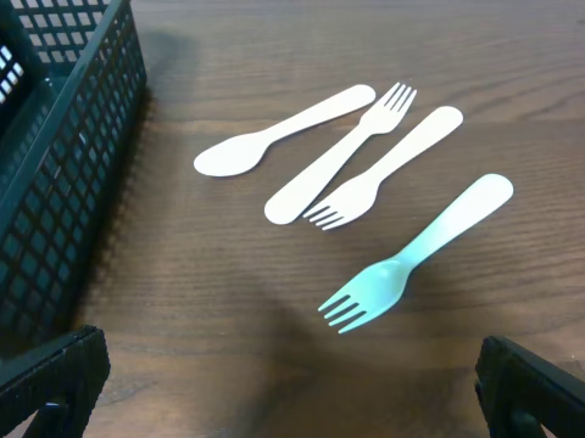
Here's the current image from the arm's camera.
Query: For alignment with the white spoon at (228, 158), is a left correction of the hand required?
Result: yes
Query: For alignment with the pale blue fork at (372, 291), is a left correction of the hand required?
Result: no
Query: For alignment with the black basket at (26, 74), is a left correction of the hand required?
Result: yes
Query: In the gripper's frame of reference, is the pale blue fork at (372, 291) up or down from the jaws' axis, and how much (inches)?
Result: down: 2.4 inches
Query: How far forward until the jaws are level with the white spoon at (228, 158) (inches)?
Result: 8.3 inches
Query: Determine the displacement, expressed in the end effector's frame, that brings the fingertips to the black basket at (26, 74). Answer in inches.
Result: left: 9.0 inches; up: 1.7 inches; forward: 11.2 inches
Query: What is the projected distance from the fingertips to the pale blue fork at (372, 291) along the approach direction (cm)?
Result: 11.5 centimetres
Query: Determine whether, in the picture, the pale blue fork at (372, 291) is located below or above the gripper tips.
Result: above
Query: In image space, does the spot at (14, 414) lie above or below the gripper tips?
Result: below
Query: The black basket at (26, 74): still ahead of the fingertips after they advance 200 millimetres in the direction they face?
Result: yes
